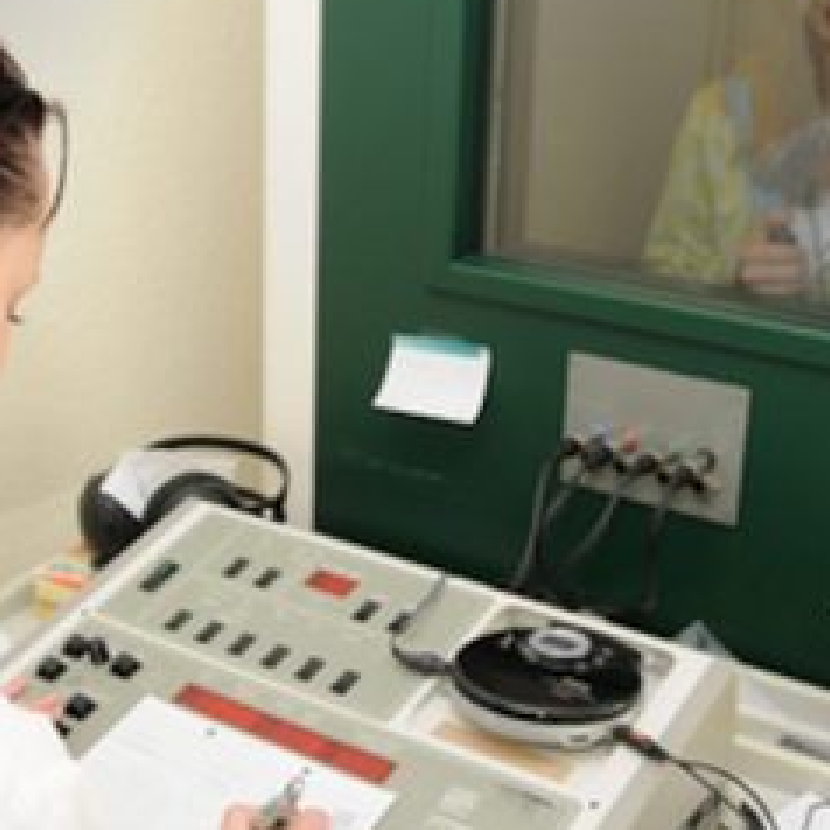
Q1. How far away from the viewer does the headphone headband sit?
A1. About 1.86 meters from the camera.

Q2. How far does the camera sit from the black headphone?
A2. 1.76 meters.

